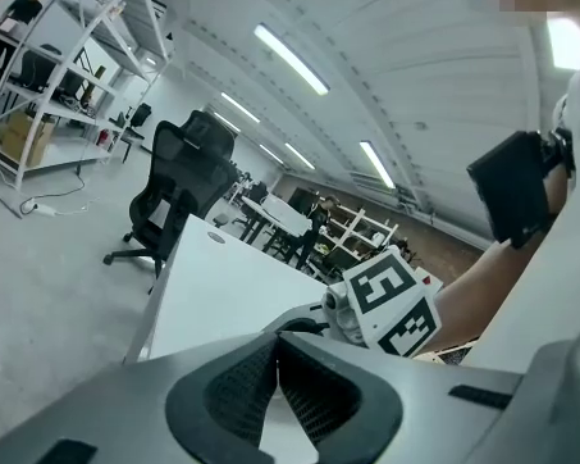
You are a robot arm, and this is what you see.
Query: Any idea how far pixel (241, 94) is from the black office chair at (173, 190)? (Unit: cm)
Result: ~490.7 centimetres
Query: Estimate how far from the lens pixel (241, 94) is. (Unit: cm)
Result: ~441.0 centimetres
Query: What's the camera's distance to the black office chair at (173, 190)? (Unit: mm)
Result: ~931 millimetres
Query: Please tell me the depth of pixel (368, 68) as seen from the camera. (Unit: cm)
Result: ~188.7 centimetres
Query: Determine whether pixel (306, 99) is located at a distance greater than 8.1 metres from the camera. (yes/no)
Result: no
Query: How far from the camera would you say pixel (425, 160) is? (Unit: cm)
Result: ~272.9 centimetres
